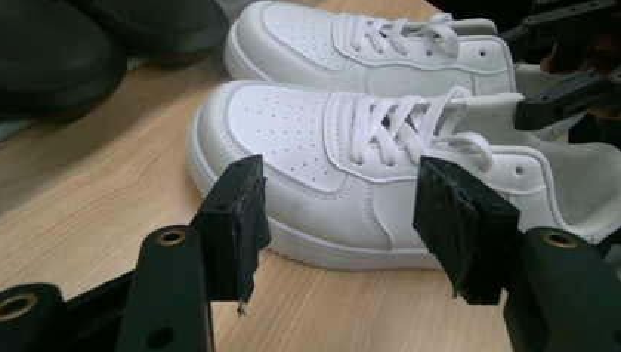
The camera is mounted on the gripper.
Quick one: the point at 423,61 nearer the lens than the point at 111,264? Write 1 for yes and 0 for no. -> 0
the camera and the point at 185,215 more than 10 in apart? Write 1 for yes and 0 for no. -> 0
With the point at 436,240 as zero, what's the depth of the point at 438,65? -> 4.8 in
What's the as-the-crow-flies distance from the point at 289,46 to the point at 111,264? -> 6.8 in
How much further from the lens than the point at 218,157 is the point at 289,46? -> 2.1 in
